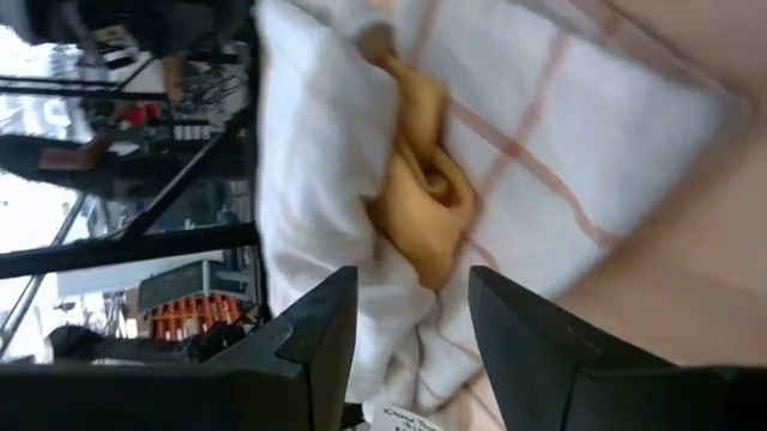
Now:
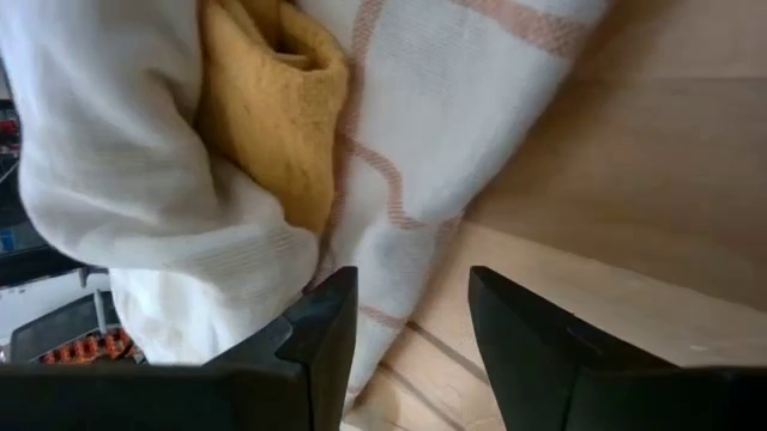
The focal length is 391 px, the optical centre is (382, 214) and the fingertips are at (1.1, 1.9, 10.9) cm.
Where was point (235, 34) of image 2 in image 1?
[408, 175]
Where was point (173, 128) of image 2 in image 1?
[361, 222]
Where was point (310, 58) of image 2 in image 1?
[449, 184]
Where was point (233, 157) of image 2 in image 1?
[388, 234]
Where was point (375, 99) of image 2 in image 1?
[490, 222]
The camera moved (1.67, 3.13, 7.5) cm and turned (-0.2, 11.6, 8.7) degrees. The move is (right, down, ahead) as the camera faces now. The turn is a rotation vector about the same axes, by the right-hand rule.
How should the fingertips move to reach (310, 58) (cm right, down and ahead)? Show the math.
Match in image 1: (449, 184)
Lens distortion: small
Without the rotation = (449, 184) rotated by (0.2, -11.6, -8.7) degrees = (364, 179)
Shift in y = 179 - 58 = 121 px
Pixels from centre = 179 - 214 = -35 px
Depth = (focal length * move down - pixels from centre * move ahead) / shift = (391 * 3.13 - (-35) * 7.5) / 121 = (1223.83 - (-262.5)) / 121 = 1486.33 / 121 = 12.3 cm
Right of the camera = (x - centre x) * depth / focal length = (310 - 382) * 12.3 / 391 = -2.3 cm
Down from the camera = (y - centre y) * depth / focal length = (58 - 214) * 12.3 / 391 = -4.9 cm
From the fingertips = (right, down, depth) - fingertips = (-2.3, -4.9, 12.3) - (1.1, 1.9, 10.9) = (-3.4, -6.8, 1.4) cm
Between the fingers? no
